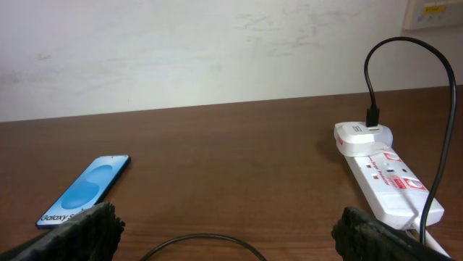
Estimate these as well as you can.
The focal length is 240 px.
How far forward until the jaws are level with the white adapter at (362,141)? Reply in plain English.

The approach-axis offset between the TCP and the white adapter at (362,141) is 21.9 cm.

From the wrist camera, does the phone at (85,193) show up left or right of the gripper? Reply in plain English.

The phone at (85,193) lies to the gripper's left.

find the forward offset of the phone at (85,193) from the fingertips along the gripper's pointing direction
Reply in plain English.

Only counting the approach direction, the phone at (85,193) is forward of the fingertip plane by 21.9 cm.

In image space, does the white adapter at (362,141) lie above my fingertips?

Yes.

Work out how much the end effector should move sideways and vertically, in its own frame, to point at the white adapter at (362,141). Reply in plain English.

In the gripper's own frame, pointing the fingers straight at the white adapter at (362,141) calls for a shift of 18.5 cm right and 7.8 cm down.

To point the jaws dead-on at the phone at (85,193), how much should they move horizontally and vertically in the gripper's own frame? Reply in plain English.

The in-plane displacement from the gripper axis to the phone at (85,193) amounts to 22.8 cm left and 17.2 cm down.

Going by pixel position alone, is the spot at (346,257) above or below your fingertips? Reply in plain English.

The spot at (346,257) appears below the fingertips in the 2D image.

